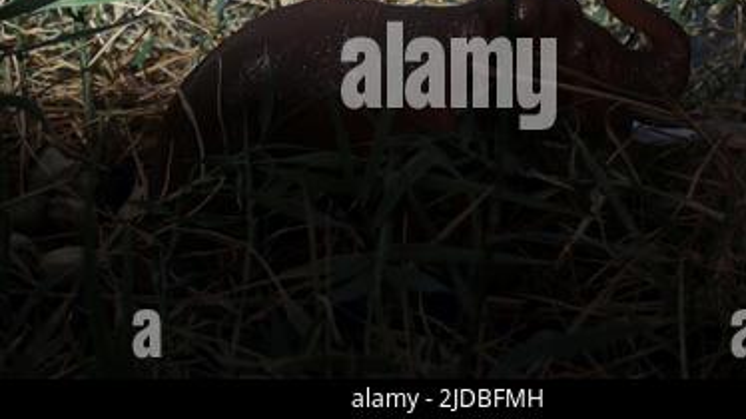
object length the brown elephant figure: 27.0 centimetres
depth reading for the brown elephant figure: 117.8 centimetres
